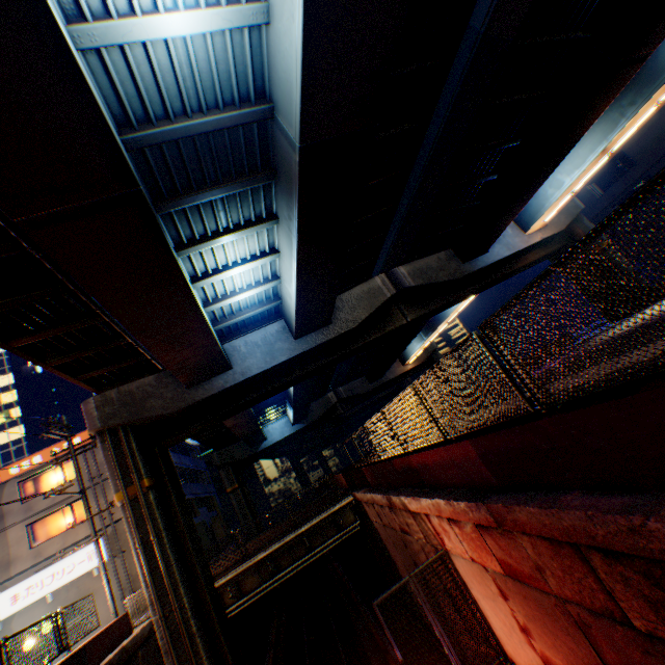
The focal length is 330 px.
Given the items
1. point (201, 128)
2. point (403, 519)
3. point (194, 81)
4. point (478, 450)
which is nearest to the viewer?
point (478, 450)

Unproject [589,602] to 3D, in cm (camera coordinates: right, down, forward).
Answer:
(318, 333, 411)

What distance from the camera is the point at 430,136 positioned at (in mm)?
13766

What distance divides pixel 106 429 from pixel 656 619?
1700cm

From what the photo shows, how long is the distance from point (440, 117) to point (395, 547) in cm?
1710

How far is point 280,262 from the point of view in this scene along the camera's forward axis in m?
12.9

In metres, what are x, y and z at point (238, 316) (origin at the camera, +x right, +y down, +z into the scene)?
(-4.21, -0.72, 14.90)

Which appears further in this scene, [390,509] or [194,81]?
[390,509]

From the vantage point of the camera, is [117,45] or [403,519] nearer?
[117,45]

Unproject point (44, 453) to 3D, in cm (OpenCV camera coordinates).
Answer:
(-2064, 866, 2380)

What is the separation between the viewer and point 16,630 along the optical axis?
19.9 meters

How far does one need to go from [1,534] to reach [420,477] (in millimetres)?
29056

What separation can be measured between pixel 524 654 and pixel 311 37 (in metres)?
12.1

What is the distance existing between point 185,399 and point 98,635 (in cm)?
807

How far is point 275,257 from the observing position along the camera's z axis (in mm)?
12336

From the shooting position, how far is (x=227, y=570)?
48.6 feet

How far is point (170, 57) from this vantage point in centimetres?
615

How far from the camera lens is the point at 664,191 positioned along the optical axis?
26.6m

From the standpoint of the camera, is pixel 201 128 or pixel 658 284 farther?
pixel 658 284

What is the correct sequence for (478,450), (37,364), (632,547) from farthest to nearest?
(37,364) → (478,450) → (632,547)

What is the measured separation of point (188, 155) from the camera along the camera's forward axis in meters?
7.89

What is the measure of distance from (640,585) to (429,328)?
110ft

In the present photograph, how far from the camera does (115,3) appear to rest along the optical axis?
5.27m
